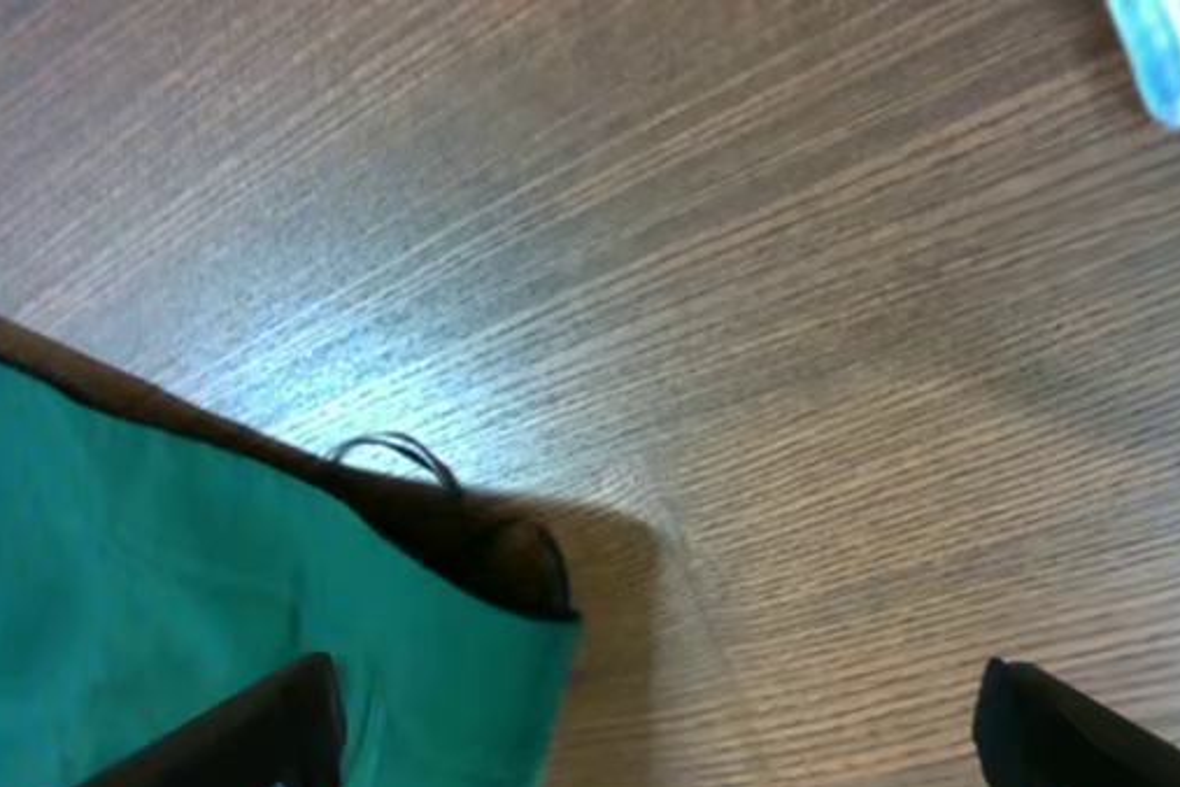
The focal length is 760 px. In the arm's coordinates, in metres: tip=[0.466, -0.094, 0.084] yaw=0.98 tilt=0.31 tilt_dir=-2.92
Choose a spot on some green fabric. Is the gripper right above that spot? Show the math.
Green fabric: at (154, 569)
Spot straight below the gripper: (765, 480)
Error right in the image: about -0.195 m
Error up in the image: about -0.045 m
Image right, in the arm's axes = (cos(yaw), sin(yaw)) = (cos(0.98), sin(0.98)) = (0.557, 0.830)
Image up, in the arm's axes = (-sin(yaw), cos(yaw)) = (-0.830, 0.557)
Move = error right * image right + error up * image up = -0.195 * (0.557, 0.830) + (-0.045) * (-0.830, 0.557) = (-0.071, -0.187) m
Target = tip + move = (0.466, -0.094) + (-0.071, -0.187) = (0.395, -0.281) m
Length of the move = sqrt((-0.071)^2 + (-0.187)^2) = 0.200 m
Lined up (within 0.02 m)? 0.200 >= 0.02, so no
